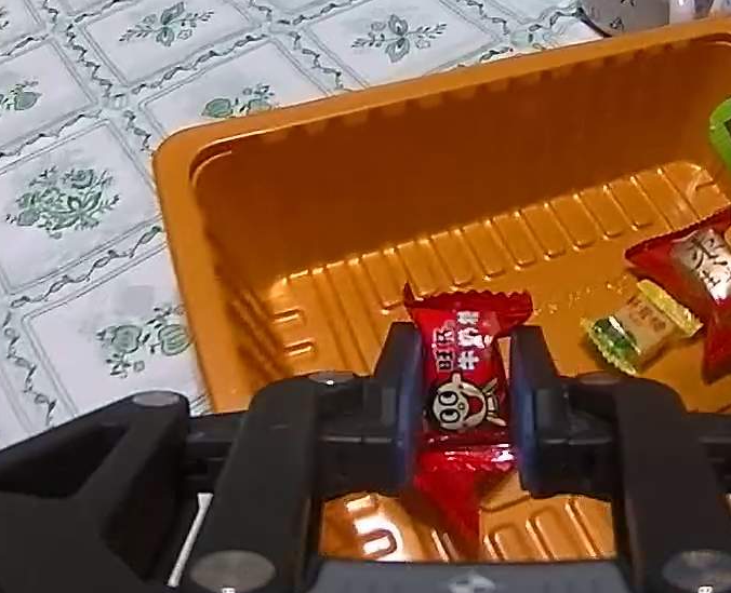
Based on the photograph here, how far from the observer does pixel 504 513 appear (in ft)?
0.90

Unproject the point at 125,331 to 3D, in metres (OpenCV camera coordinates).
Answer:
(-0.096, 0.016, 0.316)

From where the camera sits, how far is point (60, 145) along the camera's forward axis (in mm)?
373

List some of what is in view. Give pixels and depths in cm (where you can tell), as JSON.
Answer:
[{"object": "red candy", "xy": [465, 398]}, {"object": "orange tray", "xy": [233, 176], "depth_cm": 29.5}]

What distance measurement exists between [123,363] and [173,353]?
0.02m

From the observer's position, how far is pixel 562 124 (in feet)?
1.08

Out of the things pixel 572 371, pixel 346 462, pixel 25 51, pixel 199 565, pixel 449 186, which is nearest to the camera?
pixel 199 565

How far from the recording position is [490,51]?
1.368 ft

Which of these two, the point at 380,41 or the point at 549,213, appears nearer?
the point at 549,213

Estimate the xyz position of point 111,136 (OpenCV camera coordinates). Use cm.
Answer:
(-12.5, -7.4, 37.7)

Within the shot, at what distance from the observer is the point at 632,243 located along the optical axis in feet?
1.11

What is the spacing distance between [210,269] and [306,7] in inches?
9.44

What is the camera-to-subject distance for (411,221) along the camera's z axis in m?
0.34

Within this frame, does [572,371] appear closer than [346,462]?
No

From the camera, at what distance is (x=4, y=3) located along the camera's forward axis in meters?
0.45

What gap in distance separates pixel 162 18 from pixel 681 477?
0.42 meters

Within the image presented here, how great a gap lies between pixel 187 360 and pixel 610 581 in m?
0.26

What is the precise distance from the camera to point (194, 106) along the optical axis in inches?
15.30
